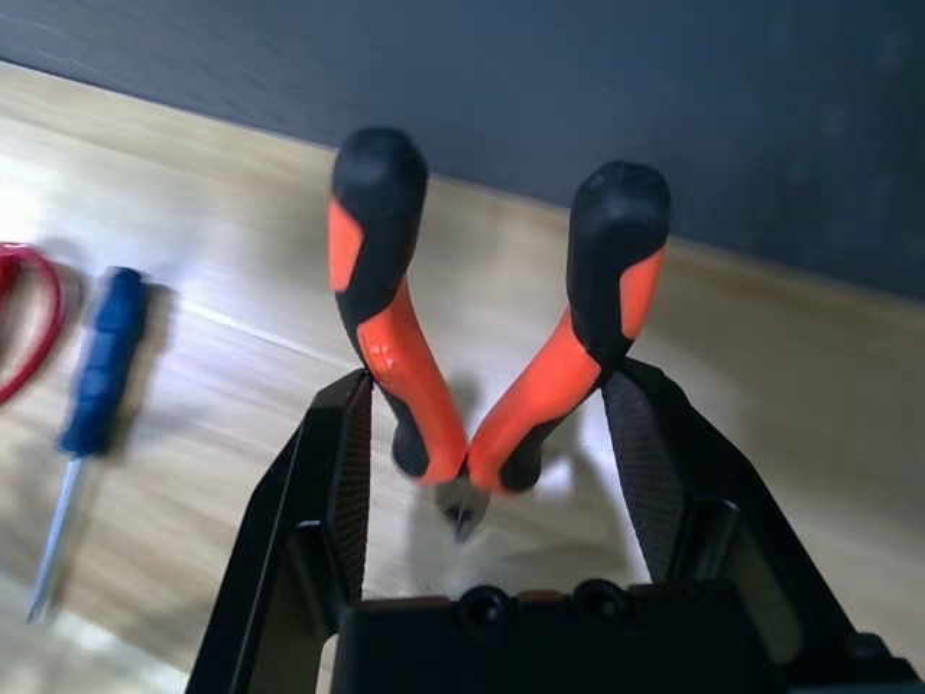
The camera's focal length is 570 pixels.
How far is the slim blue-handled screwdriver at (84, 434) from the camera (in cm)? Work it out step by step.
Physical size ≈ 14.7 cm
Opposite edges: (27, 616), (136, 272)
Size in pixels = √((136 − 27)² + (616 − 272)²) = 361 px
Depth = focal length × physical size ÷ size in pixels = 570 × 14.7 ÷ 361 = 23.2 cm
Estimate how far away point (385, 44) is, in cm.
17.7
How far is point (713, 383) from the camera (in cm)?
22.1
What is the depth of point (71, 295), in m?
0.268
